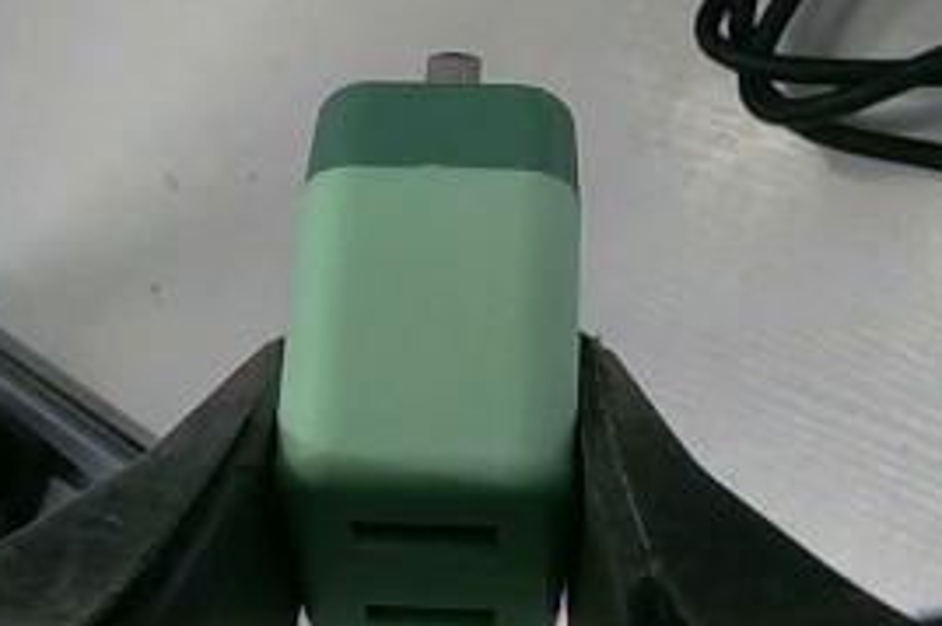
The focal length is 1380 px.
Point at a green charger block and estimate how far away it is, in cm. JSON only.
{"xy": [439, 257], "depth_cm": 12.5}
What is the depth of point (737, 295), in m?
0.359
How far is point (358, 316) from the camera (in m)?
0.121
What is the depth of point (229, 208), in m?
0.492
